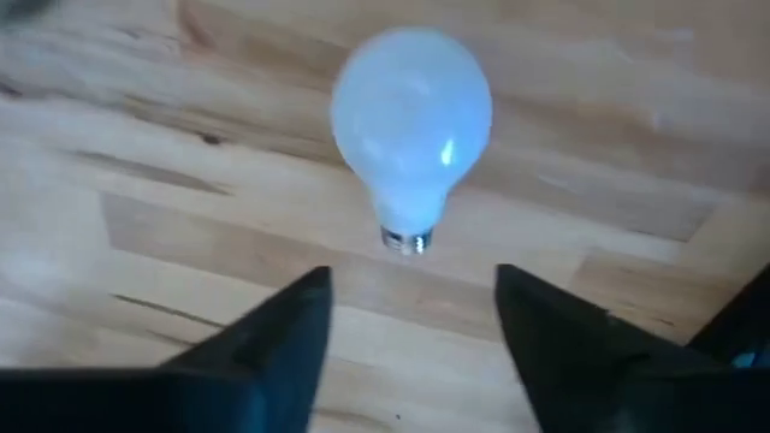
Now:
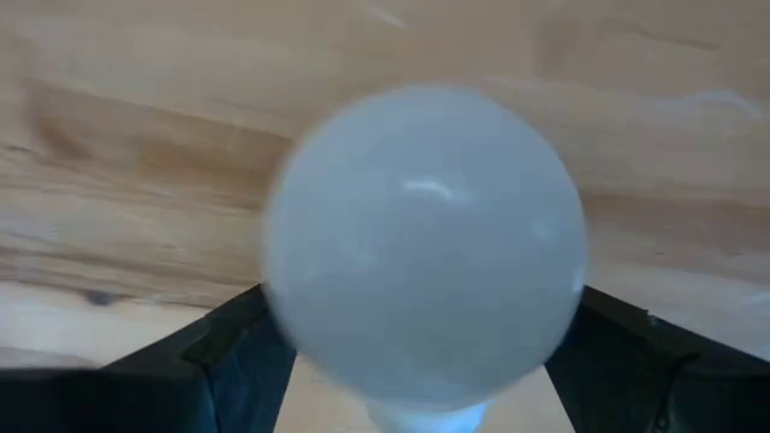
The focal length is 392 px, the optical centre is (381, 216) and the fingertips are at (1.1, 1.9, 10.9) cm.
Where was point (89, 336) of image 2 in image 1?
[206, 163]
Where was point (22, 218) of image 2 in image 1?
[168, 83]
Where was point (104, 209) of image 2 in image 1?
[219, 82]
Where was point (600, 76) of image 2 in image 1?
[544, 25]
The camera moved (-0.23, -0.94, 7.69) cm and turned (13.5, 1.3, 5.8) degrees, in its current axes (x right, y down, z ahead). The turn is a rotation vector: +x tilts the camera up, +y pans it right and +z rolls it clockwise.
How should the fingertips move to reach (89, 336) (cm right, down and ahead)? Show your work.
Match in image 1: (206, 163)
Lens distortion: small
Without the rotation = (206, 163) rotated by (-13.5, -1.3, -5.8) degrees = (195, 274)
Parallax in x = 195 - 89 = 106 px
Pixels from centre = 195 - 381 = -186 px
Depth = (focal length × move right - pixels from centre × move ahead) / parallax = (392 × (-0.23) - (-186) × 7.69) / 106 = (-90.16 - (-1430.34)) / 106 = 1340.18 / 106 = 12.6 cm
Right of the camera = (x - centre x) × depth / focal length = (89 - 381) × 12.6 / 392 = -9.4 cm
Down from the camera = (y - centre y) × depth / focal length = (336 - 216) × 12.6 / 392 = 3.9 cm
From the fingertips = (right, down, depth) - fingertips = (-9.4, 3.9, 12.6) - (1.1, 1.9, 10.9) = (-10.5, 2.0, 1.7) cm
Would the fingertips close on that exact spot? no
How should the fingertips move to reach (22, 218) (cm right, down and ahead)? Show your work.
Match in image 1: (168, 83)
Lens distortion: small
Without the rotation = (168, 83) rotated by (-13.5, -1.3, -5.8) degrees = (158, 200)
Parallax in x = 158 - 22 = 136 px
Pixels from centre = 158 - 381 = -223 px
Depth = (focal length × move right - pixels from centre × move ahead) / parallax = (392 × (-0.23) - (-223) × 7.69) / 136 = (-90.16 - (-1714.87)) / 136 = 1624.71 / 136 = 11.9 cm
Right of the camera ≈ -11.1 cm
Down from the camera ≈ 0.1 cm
From the fingertips = (right, down, depth) - fingertips = (-11.1, 0.1, 11.9) - (1.1, 1.9, 10.9) = (-12.2, -1.8, 1.0) cm
Would the fingertips close on that exact spot? no
